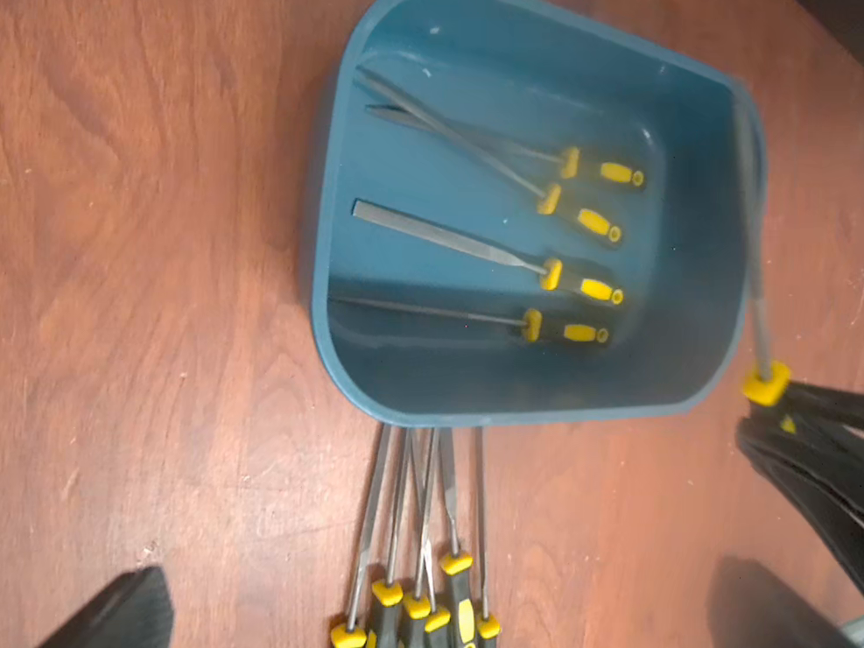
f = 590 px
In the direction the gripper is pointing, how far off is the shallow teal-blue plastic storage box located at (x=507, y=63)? about 24.7 centimeters
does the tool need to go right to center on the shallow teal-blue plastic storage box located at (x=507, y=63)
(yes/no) yes
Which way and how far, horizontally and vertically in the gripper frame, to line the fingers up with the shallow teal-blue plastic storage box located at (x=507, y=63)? 3.1 centimeters to the right and 3.0 centimeters up
